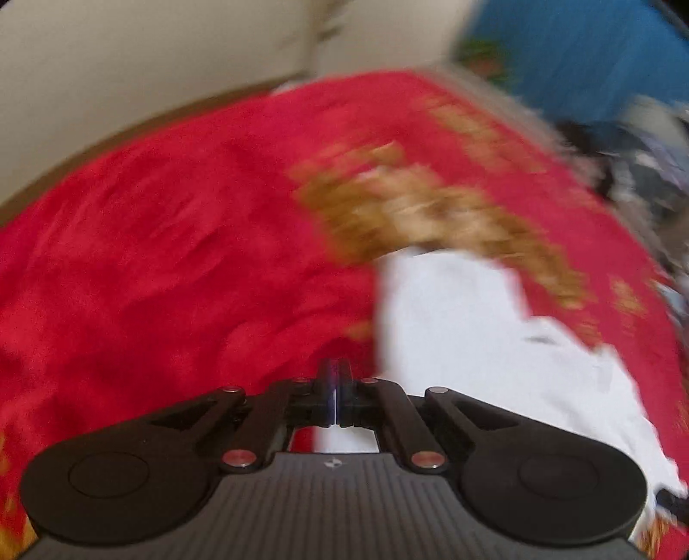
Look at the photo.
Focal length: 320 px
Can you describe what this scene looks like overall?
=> A dark gripper reaches in from the bottom of the view, over a bright red covering with golden-brown patterns. A white piece of cloth lies on it, with a pale wall at the upper left. Some blurry items and a blue area can be seen toward the upper right.
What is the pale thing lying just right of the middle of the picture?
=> A white cloth
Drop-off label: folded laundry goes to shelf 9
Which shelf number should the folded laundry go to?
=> The folded laundry should go to shelf 9.
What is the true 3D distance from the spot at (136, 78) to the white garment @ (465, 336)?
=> Approximately 52.6 inches.
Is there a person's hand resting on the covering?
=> No, there is no hand in view.
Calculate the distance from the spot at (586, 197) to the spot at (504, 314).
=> Approximately 44.9 inches.
